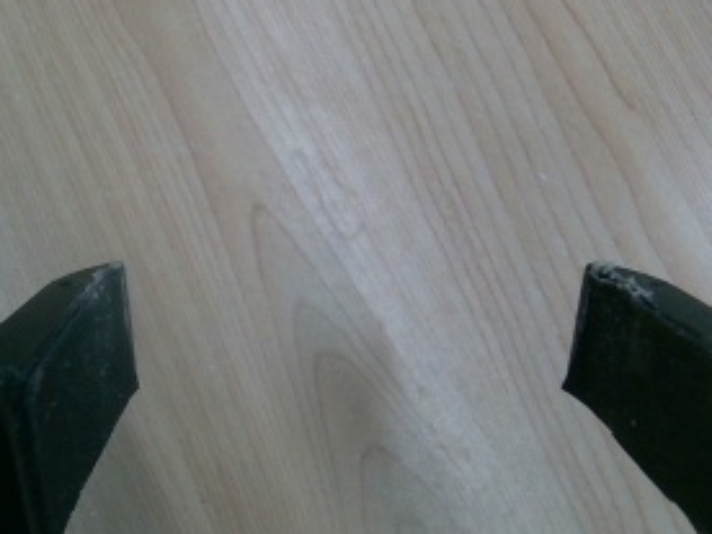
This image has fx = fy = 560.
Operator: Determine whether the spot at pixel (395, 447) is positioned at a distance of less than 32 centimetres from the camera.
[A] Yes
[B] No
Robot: A
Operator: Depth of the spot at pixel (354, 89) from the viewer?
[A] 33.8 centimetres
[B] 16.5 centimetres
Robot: B
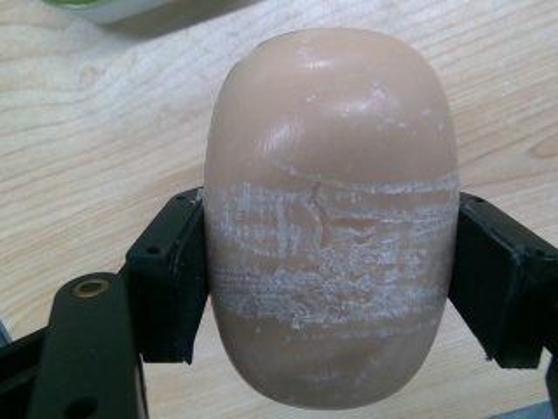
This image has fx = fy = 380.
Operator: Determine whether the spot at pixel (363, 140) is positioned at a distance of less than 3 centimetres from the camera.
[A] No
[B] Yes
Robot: A
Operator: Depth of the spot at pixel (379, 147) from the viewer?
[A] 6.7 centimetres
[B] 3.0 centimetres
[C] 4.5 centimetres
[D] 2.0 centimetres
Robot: A
